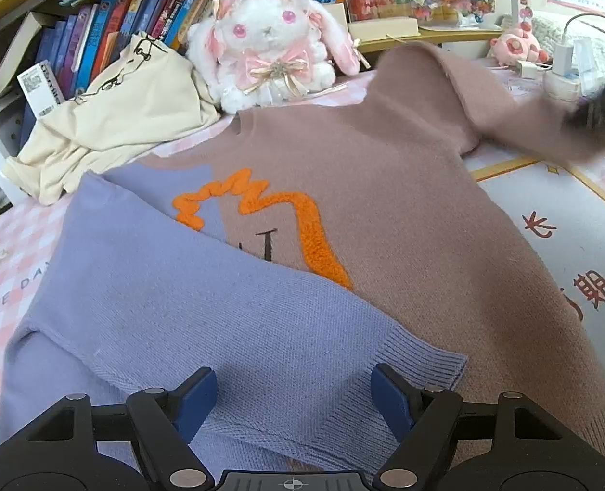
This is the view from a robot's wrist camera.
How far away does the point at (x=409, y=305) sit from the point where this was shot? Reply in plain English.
About 18.5 centimeters from the camera.
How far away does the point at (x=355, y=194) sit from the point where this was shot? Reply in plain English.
About 26.4 centimeters from the camera.
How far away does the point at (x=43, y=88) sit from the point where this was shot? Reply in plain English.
About 39.1 centimeters from the camera.
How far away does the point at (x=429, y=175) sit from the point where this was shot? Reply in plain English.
About 25.8 centimeters from the camera.
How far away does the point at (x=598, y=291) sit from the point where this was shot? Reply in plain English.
About 17.0 centimeters from the camera.
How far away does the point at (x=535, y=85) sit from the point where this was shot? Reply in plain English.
About 41.7 centimeters from the camera.
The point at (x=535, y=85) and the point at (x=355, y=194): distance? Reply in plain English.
Around 40.3 centimeters, point to point.
